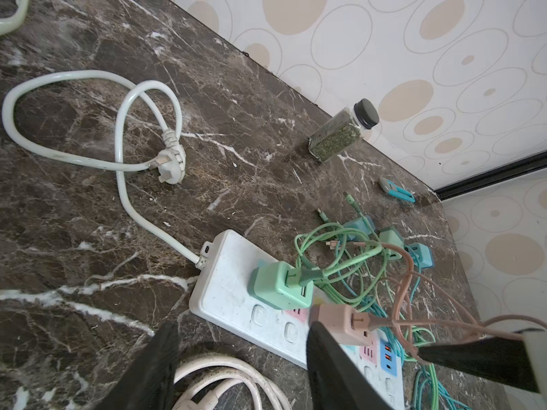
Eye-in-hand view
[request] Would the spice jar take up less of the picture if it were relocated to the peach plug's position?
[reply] no
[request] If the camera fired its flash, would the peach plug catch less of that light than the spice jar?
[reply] no
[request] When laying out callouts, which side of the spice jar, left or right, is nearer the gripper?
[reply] left
